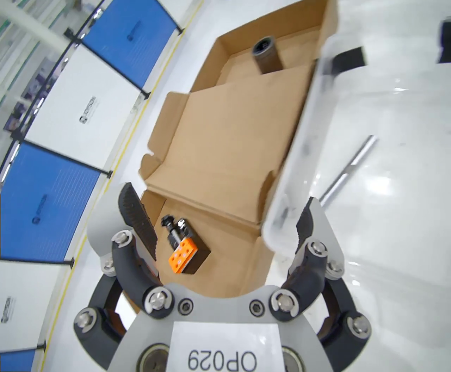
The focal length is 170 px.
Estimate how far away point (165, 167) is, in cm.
40.9
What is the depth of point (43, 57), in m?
2.015
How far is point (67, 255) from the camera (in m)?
2.225
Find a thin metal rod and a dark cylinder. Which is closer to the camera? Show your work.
Thin metal rod: at (348, 168), depth: about 23.2 cm
Dark cylinder: at (266, 57), depth: about 33.5 cm
Compare the depths: 23.2 < 33.5
Closer to the camera: thin metal rod
